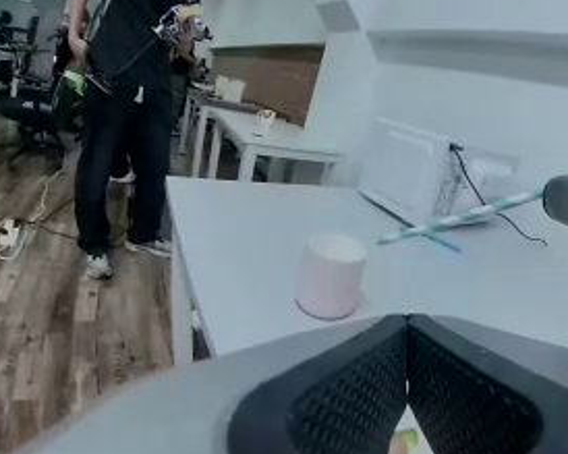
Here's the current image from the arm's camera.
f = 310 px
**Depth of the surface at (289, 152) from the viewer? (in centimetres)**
Roughly 153.1 cm.

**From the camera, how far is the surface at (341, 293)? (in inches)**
Estimated at 15.6 in.

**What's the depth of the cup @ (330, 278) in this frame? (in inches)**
The cup @ (330, 278) sits about 15.3 in away.

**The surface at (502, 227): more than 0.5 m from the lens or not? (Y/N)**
Y

